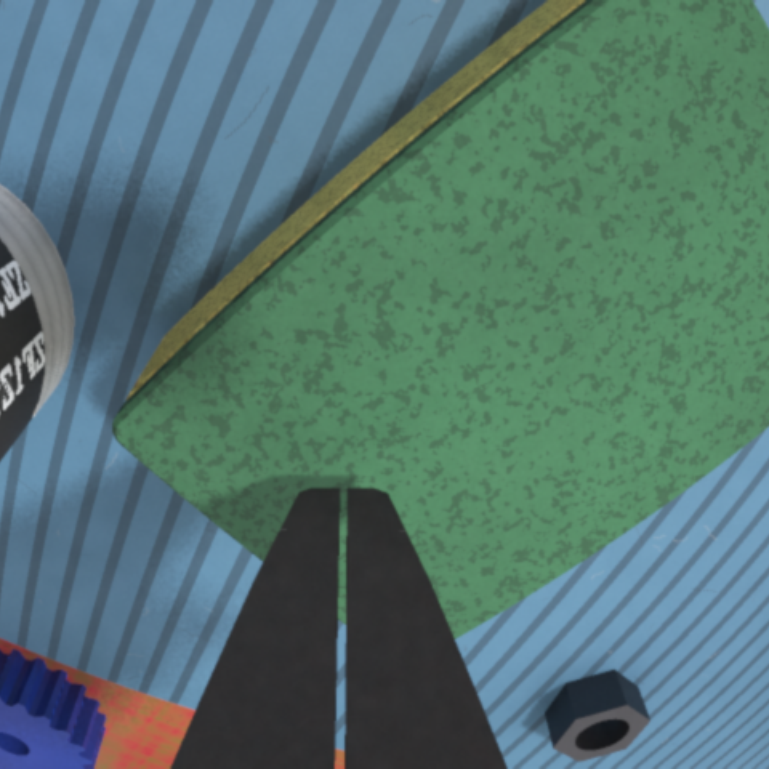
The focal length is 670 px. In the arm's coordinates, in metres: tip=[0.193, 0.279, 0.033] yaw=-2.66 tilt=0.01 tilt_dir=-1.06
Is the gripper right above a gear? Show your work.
Gear: at (20, 710)
Spot straight below the gripper: (343, 474)
Gap right in the image ≈ -0.089 m
Gap up in the image ≈ -0.097 m
Image right, in the arm's axes = (cos(yaw), sin(yaw)) = (cos(-2.66), sin(-2.66)) = (-0.886, -0.463)
Image up, in the arm's axes = (-sin(yaw), cos(yaw)) = (0.463, -0.886)
Move = gap right × image right + gap up × image up = -0.089 × (-0.886, -0.463) + (-0.097) × (0.463, -0.886) = (0.034, 0.127) m
Goal = tip + move = (0.193, 0.279) + (0.034, 0.127) = (0.227, 0.406) m
Distance to move = √(0.034² + 0.127²) = 0.131 m
Lined up (within 0.02 m)? 0.131 ≥ 0.02, so no
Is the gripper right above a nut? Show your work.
Nut: at (591, 707)
Spot straight below the gripper: (343, 474)
Gap right in the image ≈ 0.069 m
Gap up in the image ≈ -0.096 m
Image right, in the arm's axes = (cos(yaw), sin(yaw)) = (cos(-2.66), sin(-2.66)) = (-0.886, -0.463)
Image up, in the arm's axes = (-sin(yaw), cos(yaw)) = (0.463, -0.886)
Move = gap right × image right + gap up × image up = 0.069 × (-0.886, -0.463) + (-0.096) × (0.463, -0.886) = (-0.106, 0.053) m
Goal = tip + move = (0.193, 0.279) + (-0.106, 0.053) = (0.087, 0.332) m
Distance to move = √((-0.106)² + 0.053²) = 0.119 m
Lined up (within 0.02 m)? 0.119 ≥ 0.02, so no
